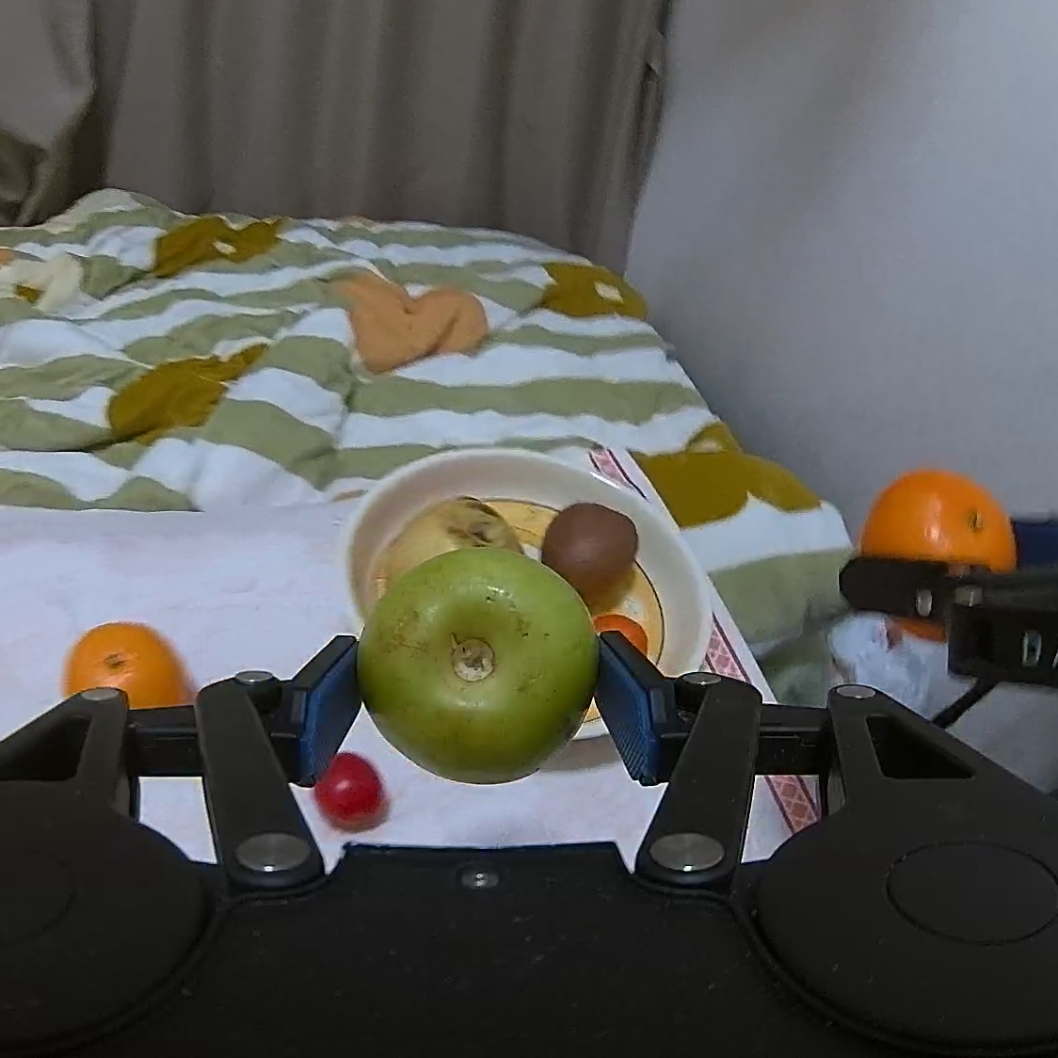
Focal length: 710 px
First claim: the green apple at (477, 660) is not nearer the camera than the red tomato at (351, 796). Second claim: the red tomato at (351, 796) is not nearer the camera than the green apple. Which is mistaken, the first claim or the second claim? The first claim.
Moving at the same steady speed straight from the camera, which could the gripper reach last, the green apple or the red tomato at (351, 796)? The red tomato.
